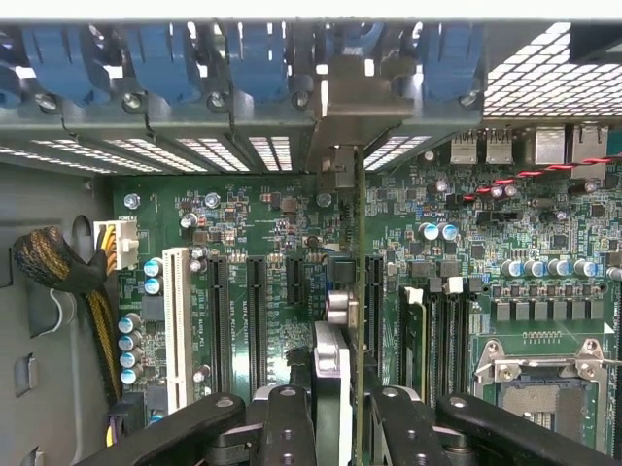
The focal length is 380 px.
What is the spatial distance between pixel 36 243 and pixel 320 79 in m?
0.116

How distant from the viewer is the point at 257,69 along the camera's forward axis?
8.1 centimetres

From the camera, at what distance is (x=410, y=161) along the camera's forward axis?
20.3 cm

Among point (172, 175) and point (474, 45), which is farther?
point (172, 175)

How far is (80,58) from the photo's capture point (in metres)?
0.077

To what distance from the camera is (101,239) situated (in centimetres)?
17.3

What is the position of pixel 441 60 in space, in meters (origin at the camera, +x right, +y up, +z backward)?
(0.028, 0.038, -0.081)

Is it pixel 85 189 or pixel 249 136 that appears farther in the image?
pixel 85 189

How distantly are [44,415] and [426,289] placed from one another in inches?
7.06

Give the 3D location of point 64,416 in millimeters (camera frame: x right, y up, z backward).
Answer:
(-110, -80, -169)

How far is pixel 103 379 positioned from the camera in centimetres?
20.1

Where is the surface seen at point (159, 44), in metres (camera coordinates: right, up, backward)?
(-0.030, 0.039, -0.077)

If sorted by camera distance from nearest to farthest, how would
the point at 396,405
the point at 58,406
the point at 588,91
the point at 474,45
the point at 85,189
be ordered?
the point at 474,45 → the point at 396,405 → the point at 588,91 → the point at 58,406 → the point at 85,189

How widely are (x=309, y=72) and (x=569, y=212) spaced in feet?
0.609

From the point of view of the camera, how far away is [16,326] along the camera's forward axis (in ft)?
0.463

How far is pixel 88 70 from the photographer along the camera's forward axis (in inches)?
3.15

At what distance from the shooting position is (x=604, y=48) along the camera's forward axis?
0.071 meters

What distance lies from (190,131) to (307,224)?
0.111 m

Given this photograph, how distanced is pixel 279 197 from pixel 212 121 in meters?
0.110

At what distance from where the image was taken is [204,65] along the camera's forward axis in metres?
0.089

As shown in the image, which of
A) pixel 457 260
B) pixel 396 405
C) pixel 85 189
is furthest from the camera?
pixel 457 260

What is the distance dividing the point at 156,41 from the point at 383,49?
4.9 cm
